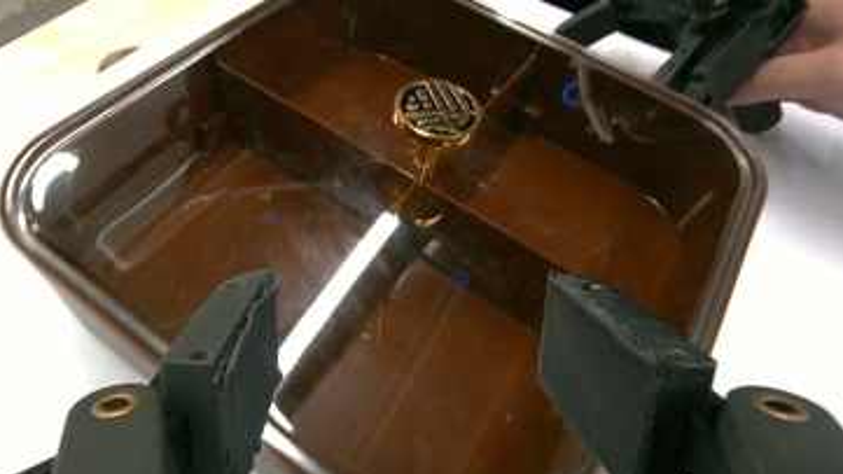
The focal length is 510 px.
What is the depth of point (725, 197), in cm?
23.3
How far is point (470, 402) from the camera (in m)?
0.221
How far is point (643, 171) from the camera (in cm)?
28.3
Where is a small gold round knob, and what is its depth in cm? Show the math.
Location: (437, 110)
Opposite edges: (398, 91), (475, 130)
Apparent span = sqrt((475 - 398)^2 + (130 - 91)^2) = 86 px
True span ≈ 3.4 cm
Depth = focal length * true span / apparent span = 510 * 3.4 / 86 = 20.2 cm
